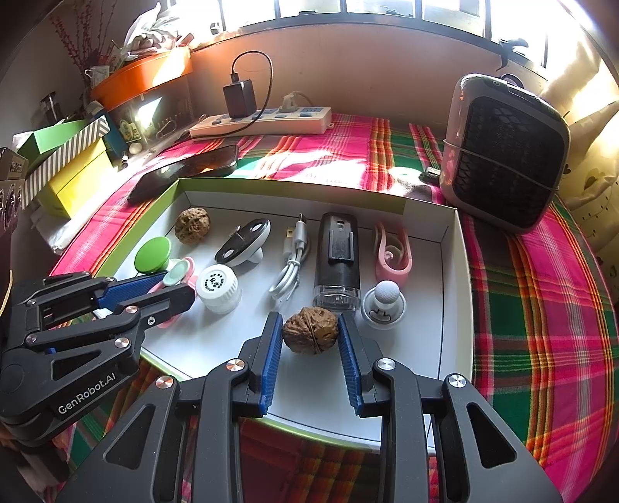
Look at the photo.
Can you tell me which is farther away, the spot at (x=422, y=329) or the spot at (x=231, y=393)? The spot at (x=422, y=329)
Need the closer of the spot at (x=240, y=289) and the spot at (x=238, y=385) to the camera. The spot at (x=238, y=385)
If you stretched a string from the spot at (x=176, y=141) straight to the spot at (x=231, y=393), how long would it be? Approx. 506 millimeters
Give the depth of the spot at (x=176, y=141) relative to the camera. Approx. 398 millimeters
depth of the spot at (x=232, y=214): Approx. 203 millimeters
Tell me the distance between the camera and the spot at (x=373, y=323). Approx. 122 millimeters
